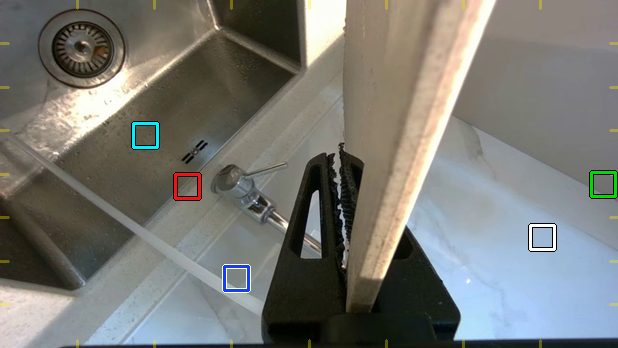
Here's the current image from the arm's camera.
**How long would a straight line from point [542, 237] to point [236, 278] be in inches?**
22.1 inches

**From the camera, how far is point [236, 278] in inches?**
21.0 inches

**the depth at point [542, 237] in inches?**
22.2 inches

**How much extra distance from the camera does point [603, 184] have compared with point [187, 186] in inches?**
3.4 inches

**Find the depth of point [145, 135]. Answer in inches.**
21.1 inches

